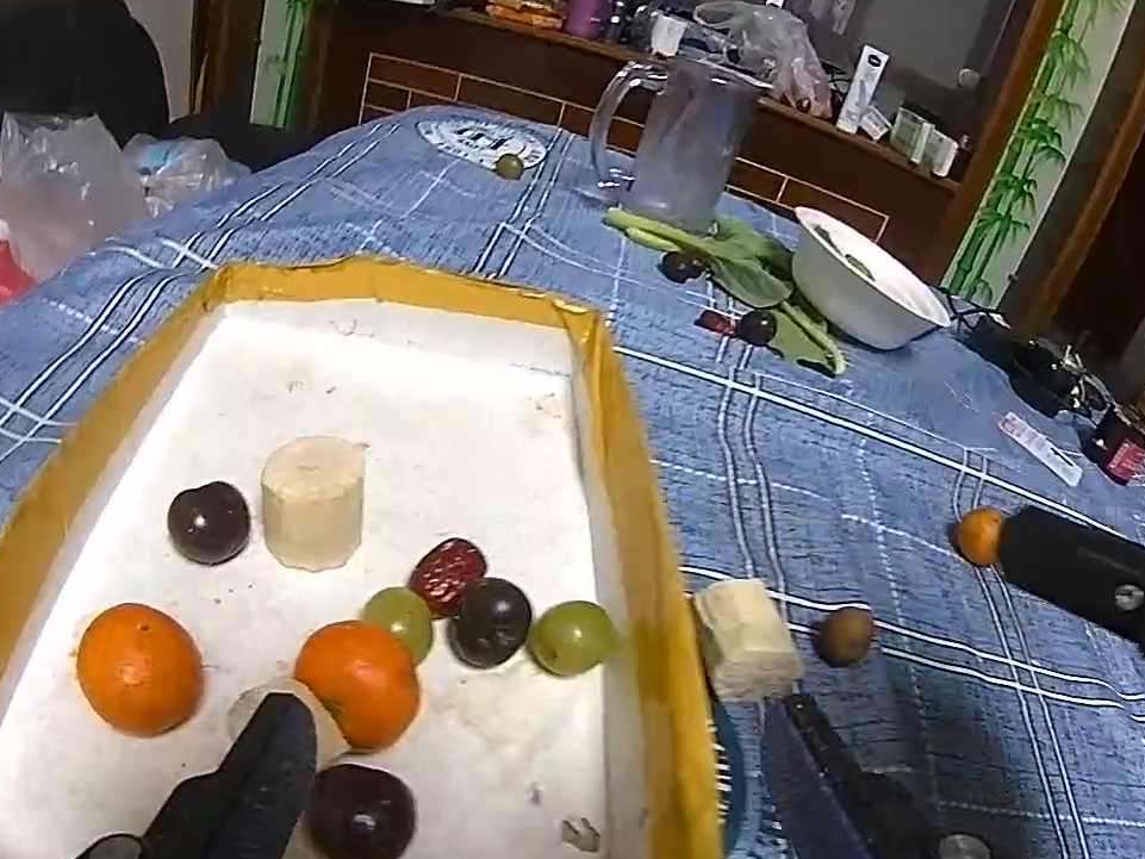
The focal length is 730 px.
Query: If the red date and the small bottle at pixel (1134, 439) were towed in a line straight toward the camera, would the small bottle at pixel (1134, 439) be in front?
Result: no
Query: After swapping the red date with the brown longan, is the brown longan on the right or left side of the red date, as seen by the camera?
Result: left
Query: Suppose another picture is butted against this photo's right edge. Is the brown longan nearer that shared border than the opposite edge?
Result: yes
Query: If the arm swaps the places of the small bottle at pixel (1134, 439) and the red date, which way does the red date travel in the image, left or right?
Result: right
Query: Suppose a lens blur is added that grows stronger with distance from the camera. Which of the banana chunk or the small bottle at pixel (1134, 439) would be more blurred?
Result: the small bottle
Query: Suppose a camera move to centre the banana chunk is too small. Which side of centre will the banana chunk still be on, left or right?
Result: left
